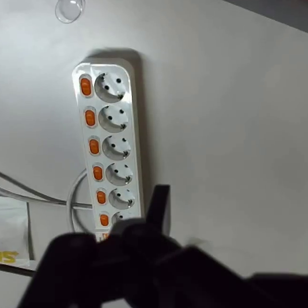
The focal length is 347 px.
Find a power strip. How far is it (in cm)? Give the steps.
Position in the image: (106, 160)
Endpoints: (84, 152), (138, 144)
Apparent size = sqrt((138 - 84)^2 + (152 - 144)^2) = 55 px
Real size: about 7.6 cm
Depth = focal length * real size / apparent size = 347 * 7.6 / 55 = 47.9 cm
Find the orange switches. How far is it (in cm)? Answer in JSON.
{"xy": [94, 147], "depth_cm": 47.8}
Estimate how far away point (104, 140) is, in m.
0.47
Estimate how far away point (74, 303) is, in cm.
8.4
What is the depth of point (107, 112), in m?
0.47
